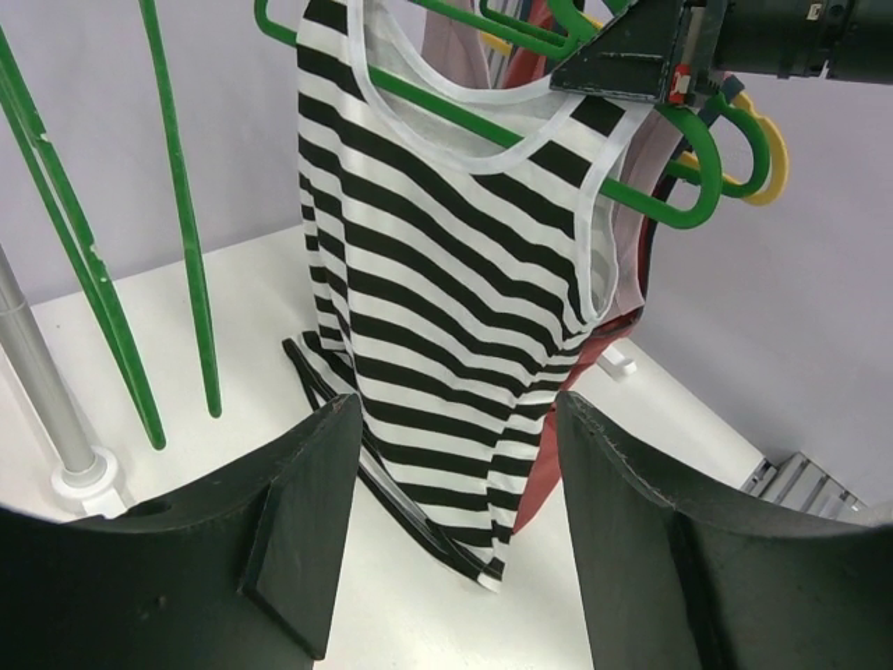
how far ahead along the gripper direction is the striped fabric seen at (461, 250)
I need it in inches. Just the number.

11.3

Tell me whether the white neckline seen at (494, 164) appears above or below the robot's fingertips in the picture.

Above

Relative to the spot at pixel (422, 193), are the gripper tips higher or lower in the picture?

Lower

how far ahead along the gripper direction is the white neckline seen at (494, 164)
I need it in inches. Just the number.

11.4

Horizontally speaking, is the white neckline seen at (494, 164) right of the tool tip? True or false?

True

